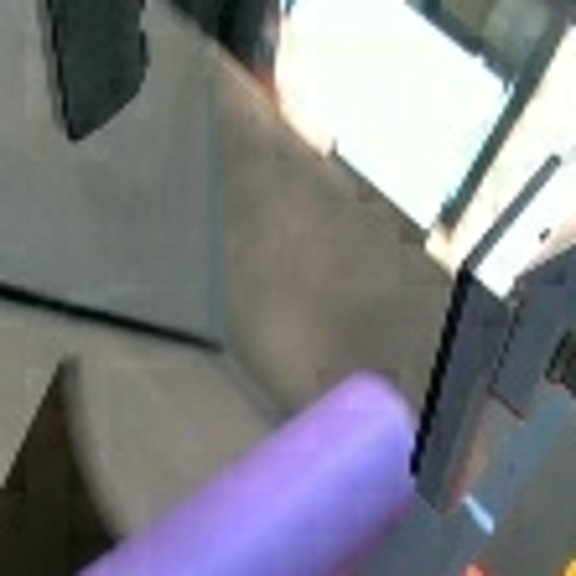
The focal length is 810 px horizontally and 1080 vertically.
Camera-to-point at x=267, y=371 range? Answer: 0.659 meters.
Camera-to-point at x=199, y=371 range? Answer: 0.587 meters.
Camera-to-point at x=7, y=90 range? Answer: 0.467 meters.
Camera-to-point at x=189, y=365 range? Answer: 0.583 meters.
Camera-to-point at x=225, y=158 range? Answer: 0.713 meters.
